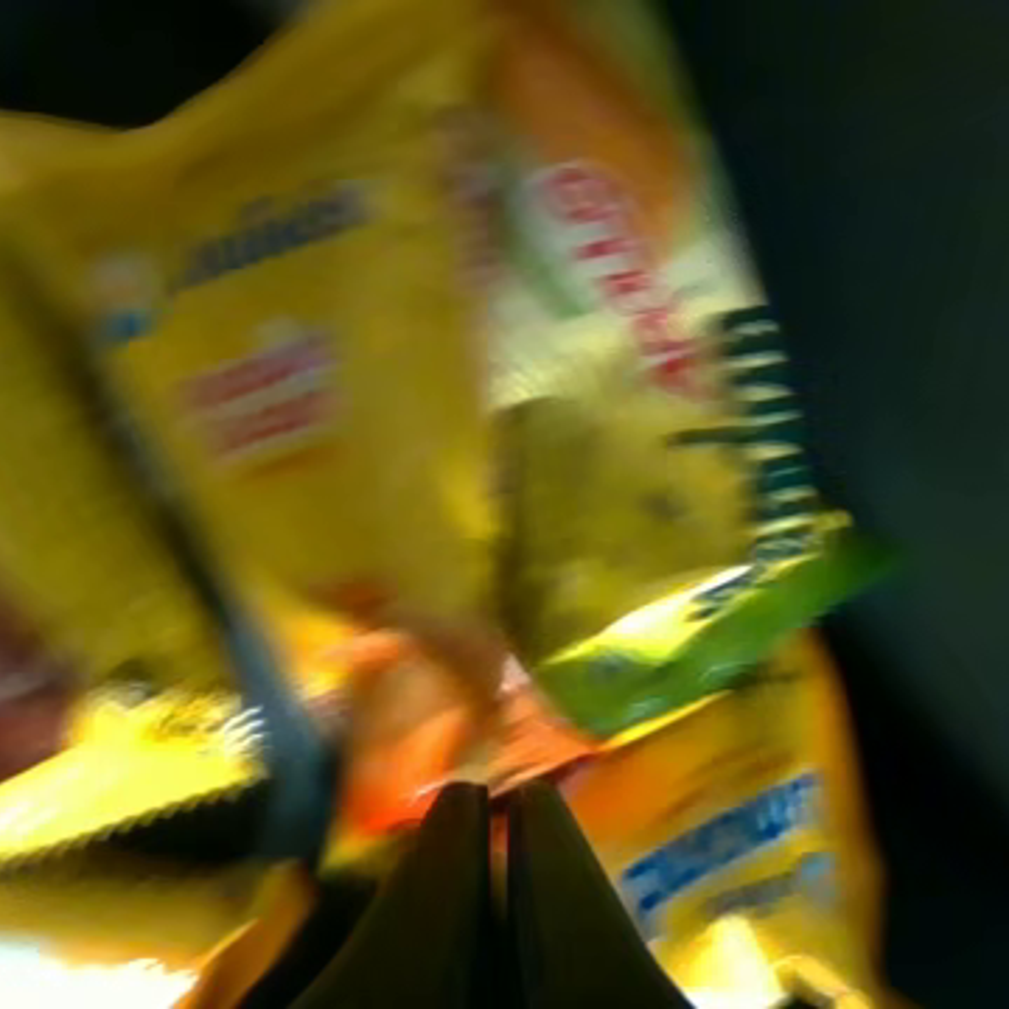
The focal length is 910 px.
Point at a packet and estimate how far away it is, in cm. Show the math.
Pixel: (676, 550)
Edges: (494, 77), (719, 687)
Span in the image = √((719 − 494)² + (687 − 77)²) = 650 px
Real span ≈ 8.1 cm
Distance from the camera = focal length × real span / span in the image = 910 × 8.1 / 650 = 11.3 cm
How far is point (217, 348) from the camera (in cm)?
10.1
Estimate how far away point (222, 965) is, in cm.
13.1
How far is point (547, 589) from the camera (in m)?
0.118
